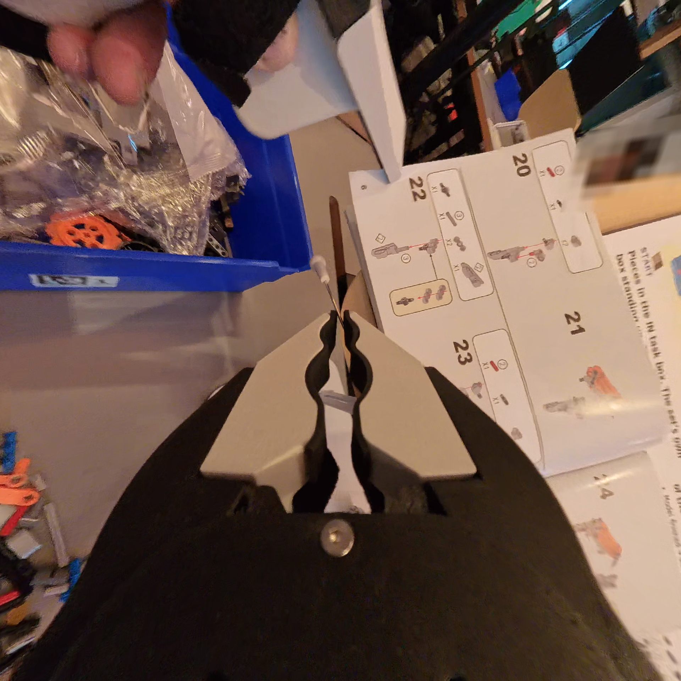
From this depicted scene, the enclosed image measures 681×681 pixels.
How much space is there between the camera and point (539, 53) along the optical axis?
10.166ft

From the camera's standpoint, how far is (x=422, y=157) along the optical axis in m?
2.199

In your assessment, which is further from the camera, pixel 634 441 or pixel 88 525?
pixel 88 525

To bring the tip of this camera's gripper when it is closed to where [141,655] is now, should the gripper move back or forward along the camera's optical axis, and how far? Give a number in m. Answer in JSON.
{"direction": "back", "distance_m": 0.115}

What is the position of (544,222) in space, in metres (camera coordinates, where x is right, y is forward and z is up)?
(0.108, 0.151, 0.062)

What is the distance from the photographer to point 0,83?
152 millimetres

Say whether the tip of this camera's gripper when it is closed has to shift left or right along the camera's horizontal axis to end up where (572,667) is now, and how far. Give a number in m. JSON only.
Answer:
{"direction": "right", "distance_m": 0.030}

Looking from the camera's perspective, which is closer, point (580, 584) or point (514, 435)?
point (580, 584)

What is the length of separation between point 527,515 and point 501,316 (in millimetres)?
112

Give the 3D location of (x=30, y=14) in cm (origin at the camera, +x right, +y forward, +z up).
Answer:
(-10.2, 9.4, 10.8)

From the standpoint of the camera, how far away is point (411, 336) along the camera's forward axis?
14.7 centimetres

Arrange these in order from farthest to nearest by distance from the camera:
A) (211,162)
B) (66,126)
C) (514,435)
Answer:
(211,162), (66,126), (514,435)

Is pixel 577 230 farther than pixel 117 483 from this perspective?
No

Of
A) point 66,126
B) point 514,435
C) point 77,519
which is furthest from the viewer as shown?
point 77,519

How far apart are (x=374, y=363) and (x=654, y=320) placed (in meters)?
0.172

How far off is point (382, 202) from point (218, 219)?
207 millimetres

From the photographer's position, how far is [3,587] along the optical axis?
16.0 centimetres

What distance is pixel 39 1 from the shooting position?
0.092 metres

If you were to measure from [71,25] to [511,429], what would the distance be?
24.0 centimetres

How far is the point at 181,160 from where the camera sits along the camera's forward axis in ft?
0.694

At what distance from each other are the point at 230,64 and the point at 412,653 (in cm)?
15.0

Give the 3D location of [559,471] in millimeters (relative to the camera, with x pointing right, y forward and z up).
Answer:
(115, 150, -69)

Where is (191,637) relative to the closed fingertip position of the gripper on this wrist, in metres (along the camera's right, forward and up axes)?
(-0.021, -0.113, -0.055)

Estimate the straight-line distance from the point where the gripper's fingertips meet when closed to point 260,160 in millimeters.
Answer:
194

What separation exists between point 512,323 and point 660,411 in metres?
0.084

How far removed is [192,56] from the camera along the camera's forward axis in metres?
0.092

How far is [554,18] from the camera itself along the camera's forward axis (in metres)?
3.309
